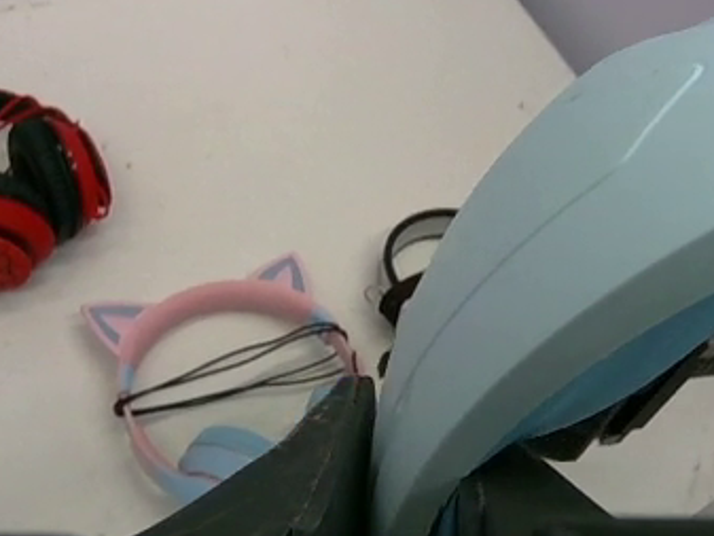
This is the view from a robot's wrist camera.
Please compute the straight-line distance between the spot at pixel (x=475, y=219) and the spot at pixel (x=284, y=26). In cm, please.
roughly 80cm
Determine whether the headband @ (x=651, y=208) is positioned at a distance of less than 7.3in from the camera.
yep
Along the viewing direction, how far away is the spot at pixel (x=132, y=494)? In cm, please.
The camera is 57cm from the spot at pixel (x=132, y=494).
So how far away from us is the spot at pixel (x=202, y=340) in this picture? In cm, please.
About 65cm.
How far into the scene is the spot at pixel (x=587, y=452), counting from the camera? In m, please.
Roughly 0.69m from the viewpoint.
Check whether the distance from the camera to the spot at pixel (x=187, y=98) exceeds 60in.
nope
